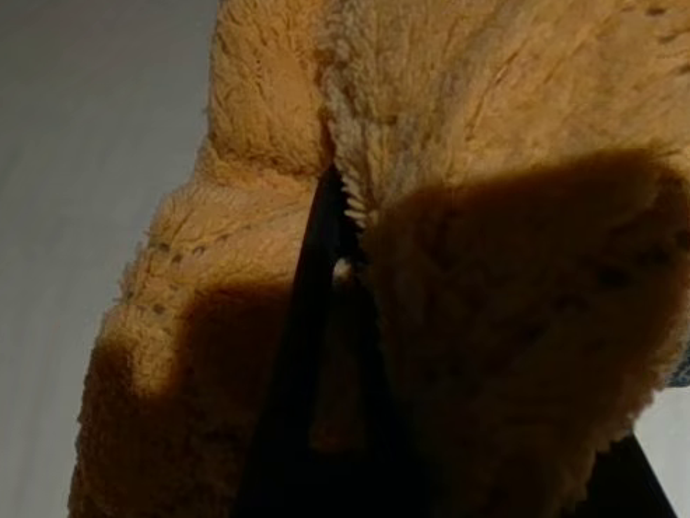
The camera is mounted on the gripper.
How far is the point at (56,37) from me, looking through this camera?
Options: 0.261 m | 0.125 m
0.261 m
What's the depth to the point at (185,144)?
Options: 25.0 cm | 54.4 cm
25.0 cm
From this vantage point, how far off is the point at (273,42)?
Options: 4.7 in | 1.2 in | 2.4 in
4.7 in
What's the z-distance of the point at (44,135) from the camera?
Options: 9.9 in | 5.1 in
9.9 in
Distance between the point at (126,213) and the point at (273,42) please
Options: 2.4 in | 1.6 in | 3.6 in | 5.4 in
5.4 in
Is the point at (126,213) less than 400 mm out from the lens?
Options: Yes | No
Yes
